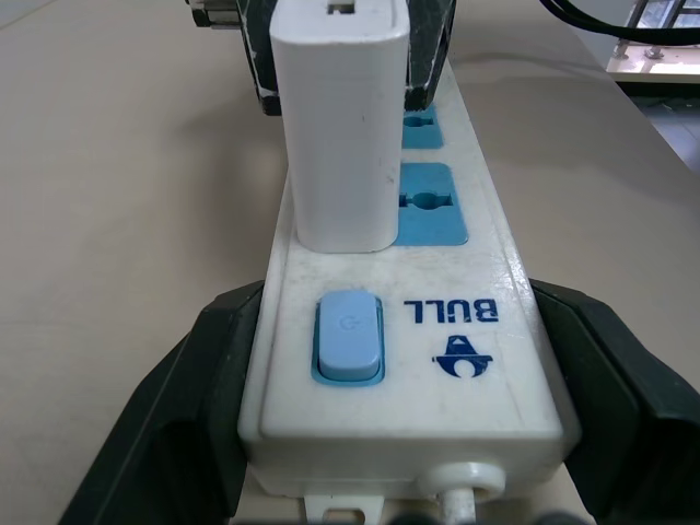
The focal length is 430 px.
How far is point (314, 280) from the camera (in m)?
0.091
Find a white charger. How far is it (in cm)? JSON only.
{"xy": [338, 131], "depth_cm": 7.5}
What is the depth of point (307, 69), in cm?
6.7
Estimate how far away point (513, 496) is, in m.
0.084
